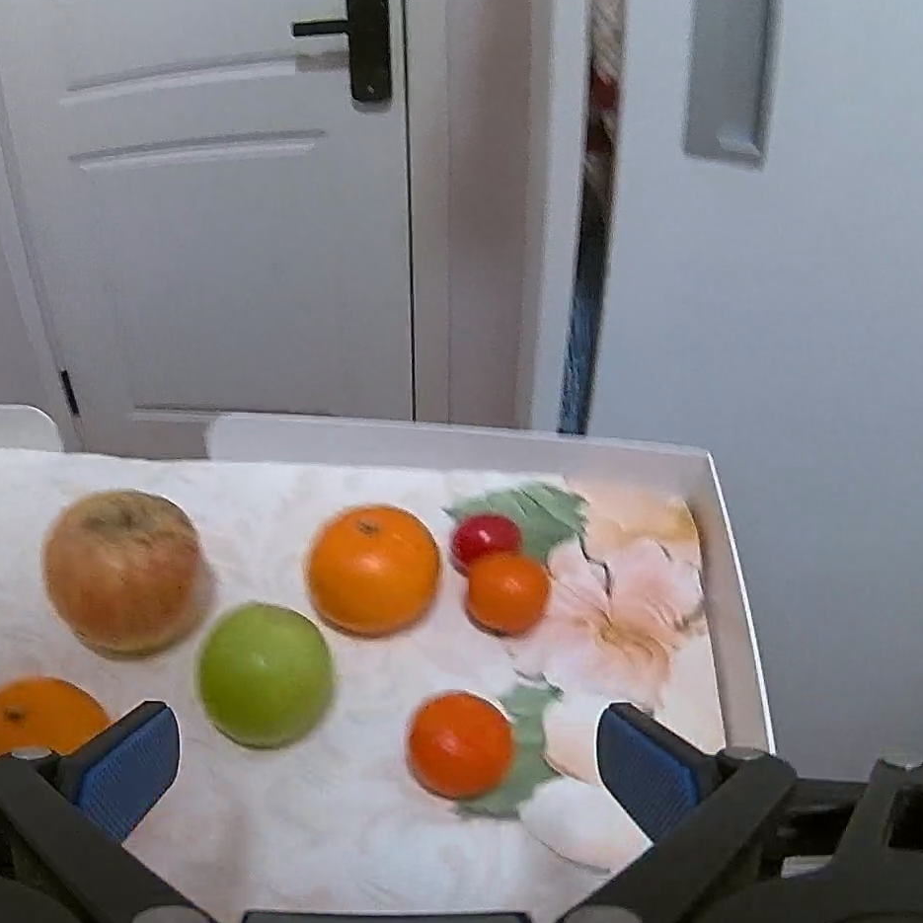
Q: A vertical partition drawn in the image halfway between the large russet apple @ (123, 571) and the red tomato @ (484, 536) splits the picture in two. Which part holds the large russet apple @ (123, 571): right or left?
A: left
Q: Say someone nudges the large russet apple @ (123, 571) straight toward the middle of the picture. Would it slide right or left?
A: right
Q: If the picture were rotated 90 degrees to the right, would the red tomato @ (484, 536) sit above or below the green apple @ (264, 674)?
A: below
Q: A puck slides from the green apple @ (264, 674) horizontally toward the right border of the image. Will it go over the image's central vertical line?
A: yes
